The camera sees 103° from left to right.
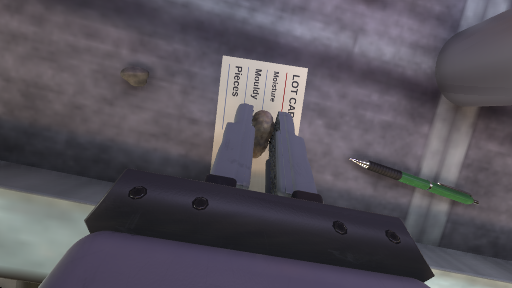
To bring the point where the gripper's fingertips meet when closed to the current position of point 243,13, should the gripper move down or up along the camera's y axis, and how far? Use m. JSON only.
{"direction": "up", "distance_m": 0.097}

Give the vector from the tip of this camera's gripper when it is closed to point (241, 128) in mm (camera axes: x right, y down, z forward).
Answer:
(-12, 6, -38)

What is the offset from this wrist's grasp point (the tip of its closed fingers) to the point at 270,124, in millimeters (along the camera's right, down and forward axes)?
(6, 1, -12)

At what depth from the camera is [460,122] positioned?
20.1 cm

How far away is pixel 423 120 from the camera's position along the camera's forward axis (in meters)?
0.20

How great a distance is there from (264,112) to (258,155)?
1.20 inches

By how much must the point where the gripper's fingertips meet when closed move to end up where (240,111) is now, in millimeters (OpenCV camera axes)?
(-14, -6, -21)

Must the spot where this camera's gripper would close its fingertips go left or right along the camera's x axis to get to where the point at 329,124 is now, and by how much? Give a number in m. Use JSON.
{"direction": "right", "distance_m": 0.064}

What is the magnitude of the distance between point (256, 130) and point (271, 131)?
0.037 feet

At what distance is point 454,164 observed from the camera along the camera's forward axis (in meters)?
0.20

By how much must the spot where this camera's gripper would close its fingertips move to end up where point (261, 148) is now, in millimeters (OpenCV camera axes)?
(0, 18, -8)

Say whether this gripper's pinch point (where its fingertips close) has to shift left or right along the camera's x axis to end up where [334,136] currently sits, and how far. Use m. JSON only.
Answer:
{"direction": "right", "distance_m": 0.069}

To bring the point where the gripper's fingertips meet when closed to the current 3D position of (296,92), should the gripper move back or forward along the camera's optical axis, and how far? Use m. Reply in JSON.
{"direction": "forward", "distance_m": 0.034}

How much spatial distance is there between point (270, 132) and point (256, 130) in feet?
0.03

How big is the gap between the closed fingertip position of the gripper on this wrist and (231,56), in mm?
72

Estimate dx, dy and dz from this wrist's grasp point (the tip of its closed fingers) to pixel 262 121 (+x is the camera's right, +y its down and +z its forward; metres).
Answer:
(0.000, -0.001, -0.012)

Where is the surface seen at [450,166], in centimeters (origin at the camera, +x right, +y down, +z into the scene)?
(19.3, 2.2, 20.5)

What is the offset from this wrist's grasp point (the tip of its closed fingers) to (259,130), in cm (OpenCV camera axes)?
(-0.2, 0.5, -1.2)

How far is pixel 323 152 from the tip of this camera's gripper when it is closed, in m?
0.08

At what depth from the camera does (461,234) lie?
0.21m
